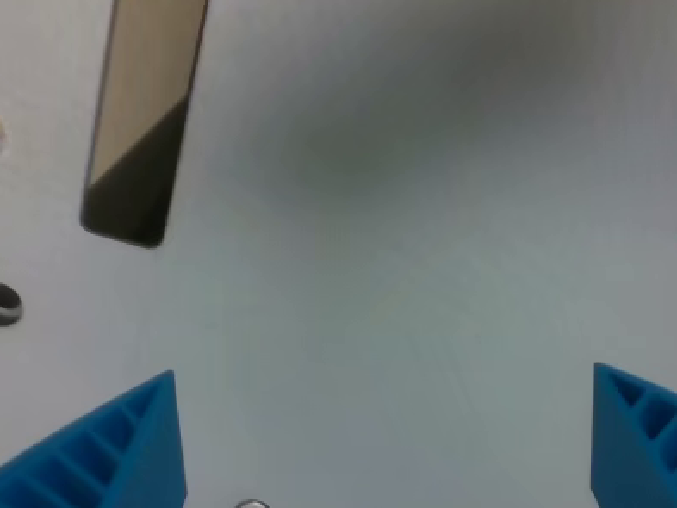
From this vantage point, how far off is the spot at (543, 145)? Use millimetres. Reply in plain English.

It's roughly 385 millimetres from the lens.

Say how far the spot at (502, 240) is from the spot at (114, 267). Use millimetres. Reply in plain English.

Roughly 150 millimetres.

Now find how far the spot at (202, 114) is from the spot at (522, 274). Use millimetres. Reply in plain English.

Somewhere around 135 millimetres.

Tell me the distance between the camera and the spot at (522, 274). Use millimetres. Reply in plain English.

Close to 402 millimetres.

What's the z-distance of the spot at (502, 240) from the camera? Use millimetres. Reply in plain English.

Approximately 397 millimetres.

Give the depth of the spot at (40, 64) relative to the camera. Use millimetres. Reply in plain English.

About 386 millimetres.

